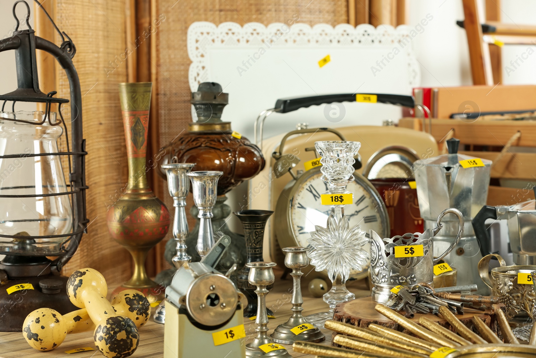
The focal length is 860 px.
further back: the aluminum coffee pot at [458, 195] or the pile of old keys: The aluminum coffee pot.
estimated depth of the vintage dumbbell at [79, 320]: 106 centimeters.
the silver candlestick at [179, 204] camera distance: 100 centimeters.
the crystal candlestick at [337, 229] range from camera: 110 centimeters.
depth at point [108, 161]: 133 centimeters.
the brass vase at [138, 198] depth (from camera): 121 centimeters.
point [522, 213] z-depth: 113 centimeters.
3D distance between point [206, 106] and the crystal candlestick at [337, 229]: 27 centimeters.
